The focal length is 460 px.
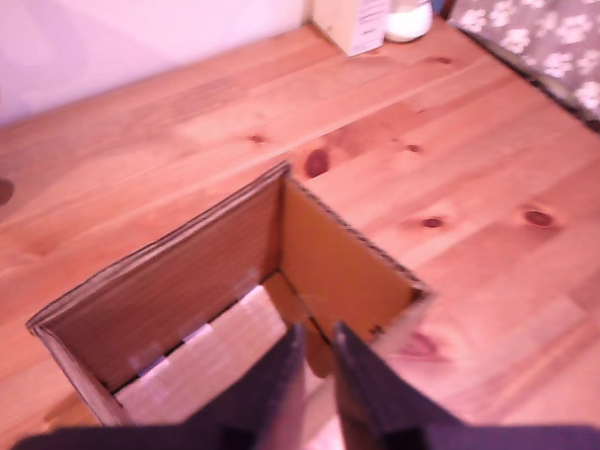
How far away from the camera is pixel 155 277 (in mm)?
264

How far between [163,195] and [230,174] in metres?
0.070

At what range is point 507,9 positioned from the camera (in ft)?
1.878

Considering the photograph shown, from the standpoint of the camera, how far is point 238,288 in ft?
1.199

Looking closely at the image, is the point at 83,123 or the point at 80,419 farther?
the point at 83,123

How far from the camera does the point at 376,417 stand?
0.256 feet

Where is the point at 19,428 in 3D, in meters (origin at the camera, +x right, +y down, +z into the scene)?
(-0.205, 0.149, 0.331)

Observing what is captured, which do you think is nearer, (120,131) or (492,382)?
(492,382)

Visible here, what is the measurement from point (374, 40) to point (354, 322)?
0.423m

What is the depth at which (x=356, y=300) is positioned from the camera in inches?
11.46

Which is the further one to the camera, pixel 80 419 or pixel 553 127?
pixel 553 127

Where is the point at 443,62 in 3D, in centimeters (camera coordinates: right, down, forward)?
(18.6, -21.2, 60.3)

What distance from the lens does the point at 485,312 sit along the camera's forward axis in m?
0.403

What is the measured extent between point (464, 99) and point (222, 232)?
40.5cm

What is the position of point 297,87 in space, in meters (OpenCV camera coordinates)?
(-0.003, -0.167, 0.562)

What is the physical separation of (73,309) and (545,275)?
1.298 feet

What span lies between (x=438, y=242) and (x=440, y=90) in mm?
227

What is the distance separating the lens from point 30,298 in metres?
0.390

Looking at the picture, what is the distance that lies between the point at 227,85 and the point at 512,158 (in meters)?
0.339

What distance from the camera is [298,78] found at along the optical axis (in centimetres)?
57.2

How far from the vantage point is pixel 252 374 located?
9.6 cm
